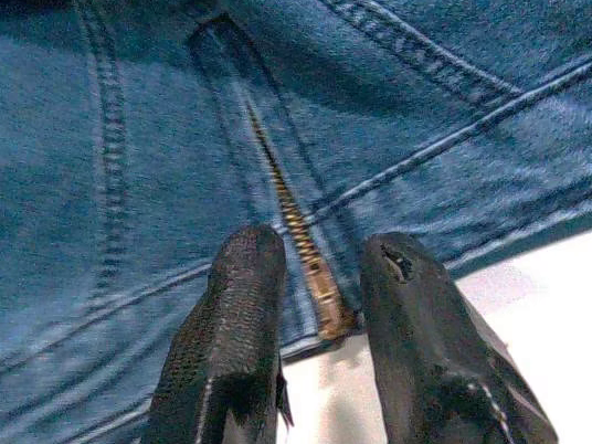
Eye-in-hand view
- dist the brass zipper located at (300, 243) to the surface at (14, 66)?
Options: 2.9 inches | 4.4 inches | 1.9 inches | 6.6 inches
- 4.4 inches
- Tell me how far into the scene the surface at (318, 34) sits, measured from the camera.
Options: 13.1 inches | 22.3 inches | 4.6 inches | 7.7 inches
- 4.6 inches
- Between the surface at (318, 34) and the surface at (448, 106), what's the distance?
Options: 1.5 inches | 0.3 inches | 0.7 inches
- 1.5 inches
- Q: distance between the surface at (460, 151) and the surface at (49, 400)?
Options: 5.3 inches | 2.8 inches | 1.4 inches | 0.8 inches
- 5.3 inches
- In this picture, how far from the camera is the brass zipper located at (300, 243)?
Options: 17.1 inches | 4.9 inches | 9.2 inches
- 4.9 inches
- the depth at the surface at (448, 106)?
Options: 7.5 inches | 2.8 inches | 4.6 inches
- 4.6 inches
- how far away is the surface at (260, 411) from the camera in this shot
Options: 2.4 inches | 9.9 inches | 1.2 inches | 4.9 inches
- 2.4 inches
